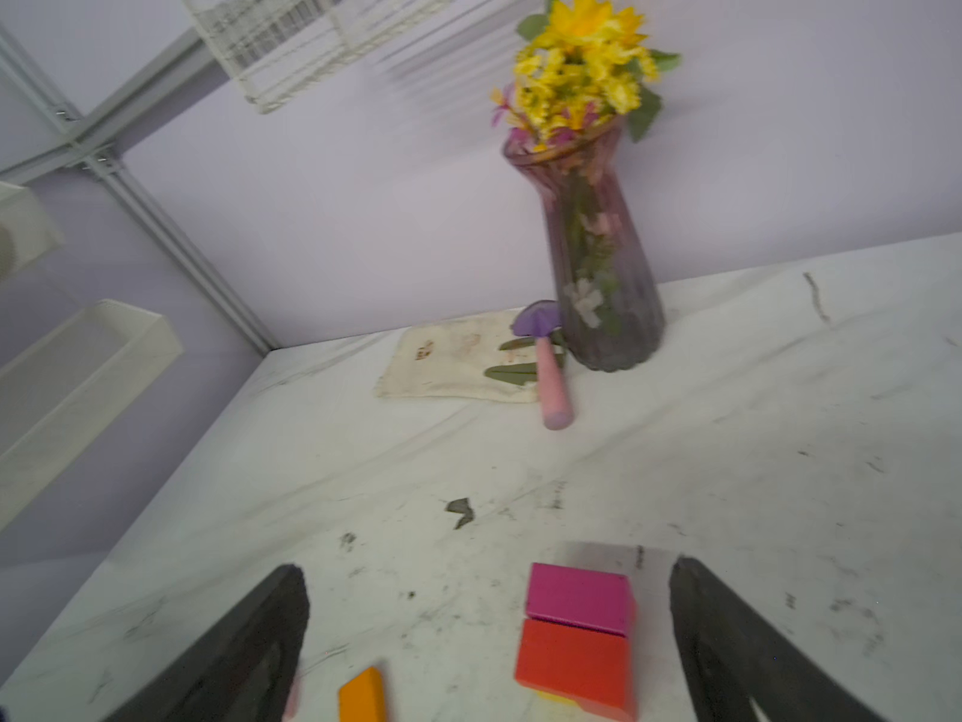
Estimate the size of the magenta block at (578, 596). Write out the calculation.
Real size ≈ 6.2 cm
Opposite edges: (528, 587), (634, 608)
Size in pixels = √((634 − 528)² + (608 − 587)²) = 108 px
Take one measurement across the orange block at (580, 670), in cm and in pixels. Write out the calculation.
Real size ≈ 6.1 cm
Opposite edges: (518, 658), (632, 681)
Size in pixels = √((632 − 518)² + (681 − 658)²) = 116 px
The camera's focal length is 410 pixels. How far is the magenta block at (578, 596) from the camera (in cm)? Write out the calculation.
Depth = focal length × real size / size in pixels = 410 × 6.2 / 108 = 23.5 cm
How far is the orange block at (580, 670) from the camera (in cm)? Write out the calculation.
Depth = focal length × real size / size in pixels = 410 × 6.1 / 116 = 21.6 cm
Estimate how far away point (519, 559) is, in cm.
31.6
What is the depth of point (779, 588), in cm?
24.2
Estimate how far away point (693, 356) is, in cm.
38.0
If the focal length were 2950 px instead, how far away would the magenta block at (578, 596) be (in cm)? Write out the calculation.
Depth = focal length × real size / size in pixels = 2950 × 6.2 / 108 = 169.4 cm
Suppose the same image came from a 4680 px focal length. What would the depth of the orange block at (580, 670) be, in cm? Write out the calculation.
Depth = focal length × real size / size in pixels = 4680 × 6.1 / 116 = 246.1 cm
